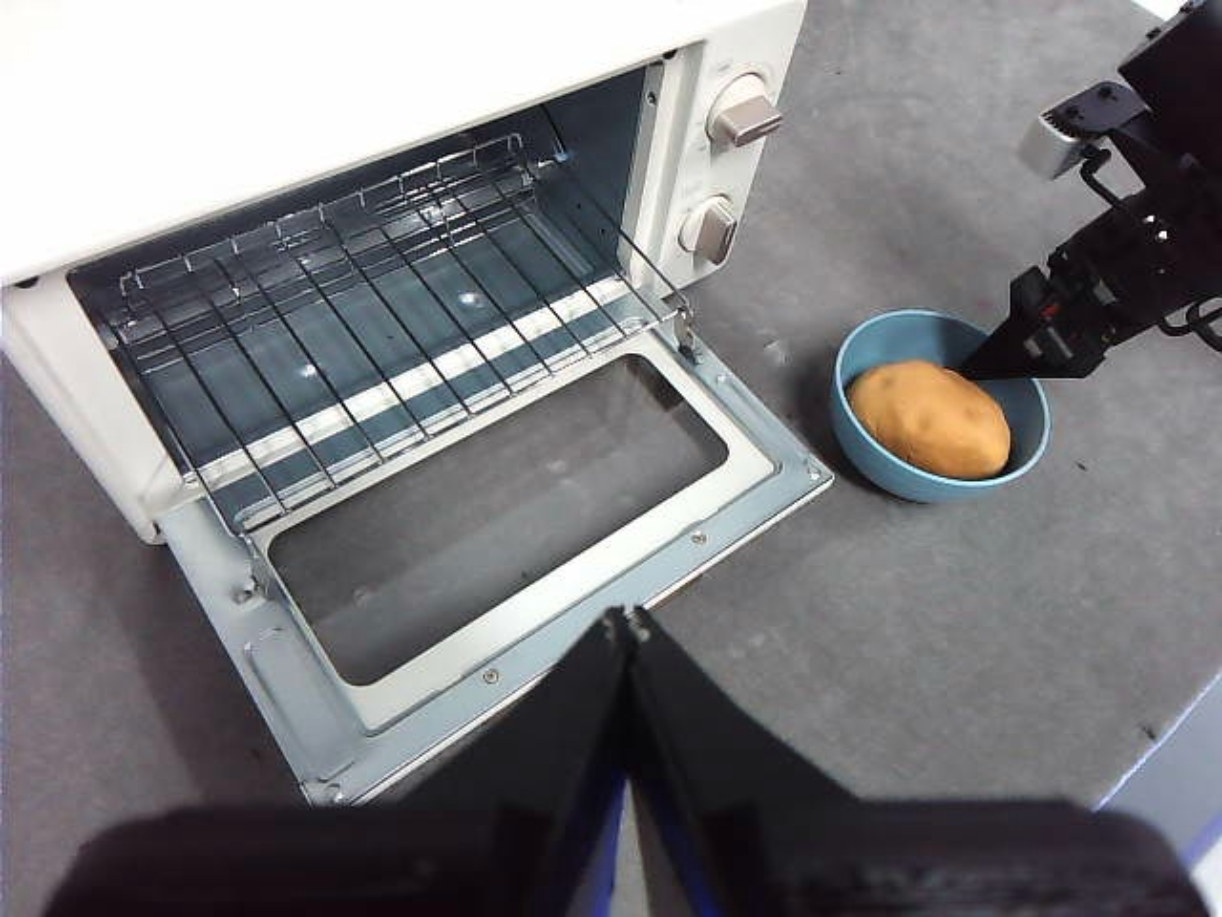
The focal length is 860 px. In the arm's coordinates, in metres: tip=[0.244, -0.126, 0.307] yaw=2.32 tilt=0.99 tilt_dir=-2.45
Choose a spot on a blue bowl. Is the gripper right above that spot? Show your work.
Blue bowl: at (898, 335)
Spot straight below the gripper: below the image
Error right in the image ≈ 0.185 m
Error up in the image ≈ 0.314 m
Image right, in the arm's axes = (cos(yaw), sin(yaw)) = (cos(2.32), sin(2.32)) = (-0.681, 0.732)
Image up, in the arm's axes = (-sin(yaw), cos(yaw)) = (-0.732, -0.681)
Move = error right · image right + error up · image up = 0.185 · (-0.681, 0.732) + 0.314 · (-0.732, -0.681) = (-0.356, -0.078) m
Goal = tip + move = (0.244, -0.126) + (-0.356, -0.078) = (-0.112, -0.204) m
Distance to move = √((-0.356)² + (-0.078)²) = 0.364 m
Lined up (within 0.02 m)? 0.364 ≥ 0.02, so no
